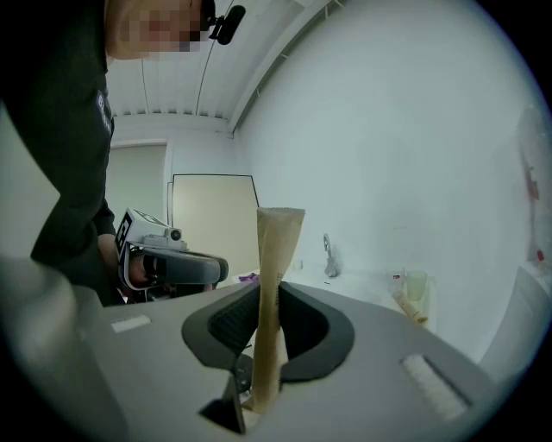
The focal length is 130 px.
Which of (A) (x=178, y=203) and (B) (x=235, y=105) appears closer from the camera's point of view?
(A) (x=178, y=203)

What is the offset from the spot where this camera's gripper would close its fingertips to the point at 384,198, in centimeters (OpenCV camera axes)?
(52.5, -14.6, 40.3)

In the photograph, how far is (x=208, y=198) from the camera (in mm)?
1237

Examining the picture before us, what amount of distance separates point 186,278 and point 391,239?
0.743m

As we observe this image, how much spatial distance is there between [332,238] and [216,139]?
2075 mm

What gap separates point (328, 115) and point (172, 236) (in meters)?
0.991

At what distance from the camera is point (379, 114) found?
1.464 feet

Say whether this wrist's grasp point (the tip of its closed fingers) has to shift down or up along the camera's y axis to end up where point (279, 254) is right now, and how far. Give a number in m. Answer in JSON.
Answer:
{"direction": "up", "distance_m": 0.024}

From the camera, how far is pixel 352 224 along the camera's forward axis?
0.656m

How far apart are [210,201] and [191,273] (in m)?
1.285

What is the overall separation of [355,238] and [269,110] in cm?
143.8

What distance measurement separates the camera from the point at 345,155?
643 millimetres

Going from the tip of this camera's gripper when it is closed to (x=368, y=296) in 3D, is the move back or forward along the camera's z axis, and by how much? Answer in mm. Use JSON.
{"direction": "forward", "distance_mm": 374}

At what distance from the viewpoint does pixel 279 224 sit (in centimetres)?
10.5

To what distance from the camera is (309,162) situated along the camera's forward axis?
0.855 metres

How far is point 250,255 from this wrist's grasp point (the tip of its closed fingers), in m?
1.233

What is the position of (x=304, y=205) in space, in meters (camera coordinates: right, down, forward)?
(0.212, -0.100, 0.935)

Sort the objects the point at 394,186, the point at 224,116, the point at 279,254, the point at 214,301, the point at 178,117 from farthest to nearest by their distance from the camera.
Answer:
the point at 224,116
the point at 178,117
the point at 394,186
the point at 279,254
the point at 214,301

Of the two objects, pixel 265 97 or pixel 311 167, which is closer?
pixel 311 167

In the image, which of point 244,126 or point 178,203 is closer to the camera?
point 178,203

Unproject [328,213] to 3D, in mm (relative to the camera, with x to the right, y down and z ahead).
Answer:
(331, -31, 777)

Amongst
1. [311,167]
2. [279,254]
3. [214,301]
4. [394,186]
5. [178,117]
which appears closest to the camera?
[214,301]

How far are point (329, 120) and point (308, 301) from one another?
0.961 metres

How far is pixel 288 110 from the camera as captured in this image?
0.935 m

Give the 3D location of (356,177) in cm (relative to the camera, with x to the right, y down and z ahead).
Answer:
(43.5, -22.0, 61.2)

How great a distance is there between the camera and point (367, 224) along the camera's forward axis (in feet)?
1.925

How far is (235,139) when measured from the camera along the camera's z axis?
6.089 feet
